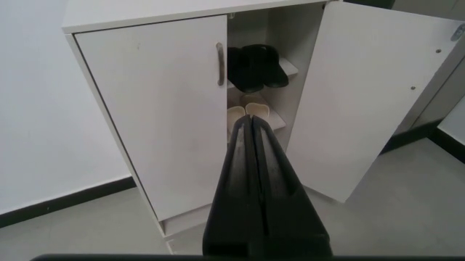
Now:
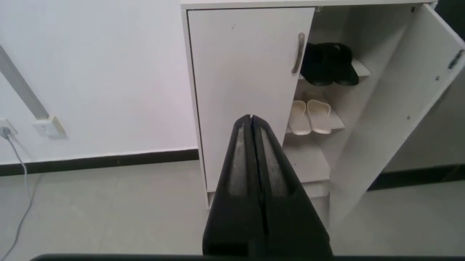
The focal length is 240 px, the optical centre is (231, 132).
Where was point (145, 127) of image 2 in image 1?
[73, 162]
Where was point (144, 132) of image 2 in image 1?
[73, 168]
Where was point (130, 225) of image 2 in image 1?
out of view
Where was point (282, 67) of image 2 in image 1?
[206, 80]
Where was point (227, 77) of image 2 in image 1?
[146, 101]
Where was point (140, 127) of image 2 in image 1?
[67, 164]
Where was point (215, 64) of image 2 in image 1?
[127, 90]
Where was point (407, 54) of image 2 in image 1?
[326, 50]
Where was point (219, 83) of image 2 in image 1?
[138, 109]
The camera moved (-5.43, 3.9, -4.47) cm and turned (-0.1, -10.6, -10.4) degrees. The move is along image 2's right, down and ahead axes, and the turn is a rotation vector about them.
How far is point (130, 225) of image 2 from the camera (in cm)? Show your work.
Match in image 1: out of view, so can't triangulate
Depth by eye ≈ 91.2 cm
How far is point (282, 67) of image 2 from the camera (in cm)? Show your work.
Match in image 1: (206, 80)
Lens distortion: small
With the camera's turn undone = (206, 80) rotated by (0.1, 10.6, 10.4) degrees = (260, 80)
Shift in x = 260 − 282 = -22 px
Pixels from centre = 260 − 231 = 29 px
Depth = (focal length × move right − pixels from centre × move ahead) ÷ shift = (240 × (-5.43) − 29 × (-4.47)) ÷ (-22) = (-1303.2 − (-129.63)) ÷ (-22) = -1173.57 ÷ (-22) = 53.3 cm
